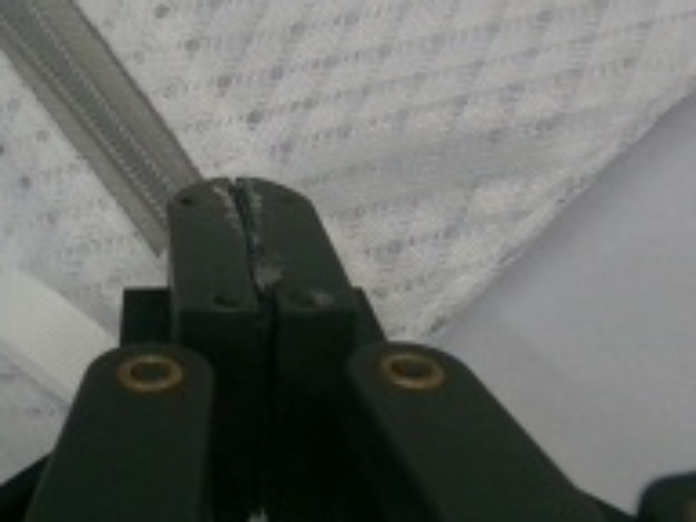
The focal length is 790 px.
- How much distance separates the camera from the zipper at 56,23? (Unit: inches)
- 4.6 inches
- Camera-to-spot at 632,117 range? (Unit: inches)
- 4.8 inches
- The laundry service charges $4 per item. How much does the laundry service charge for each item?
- $4
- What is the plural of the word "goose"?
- Geese
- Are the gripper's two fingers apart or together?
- Together, nearly touching
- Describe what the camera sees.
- A dark gripper reaches in from the bottom of the view over a piece of white fabric with a pattern of small holes or dots. A grey zipper runs along the upper left, and a white strip lies below it. A plain pale surface shows on the right.
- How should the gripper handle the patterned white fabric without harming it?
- Pinch it gently and lift slowly so the thin fabric doesn't snag or tear.
